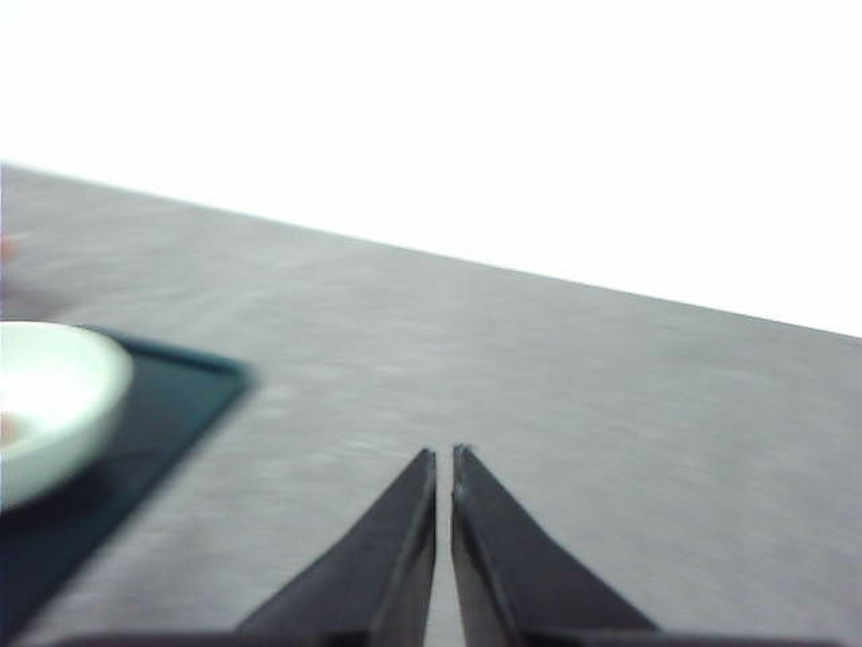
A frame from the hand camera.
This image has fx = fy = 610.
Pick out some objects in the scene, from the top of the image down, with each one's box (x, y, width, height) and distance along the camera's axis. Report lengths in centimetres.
- white bowl: [0, 322, 133, 190], 34.5 cm
- dark tray: [0, 330, 249, 312], 41.0 cm

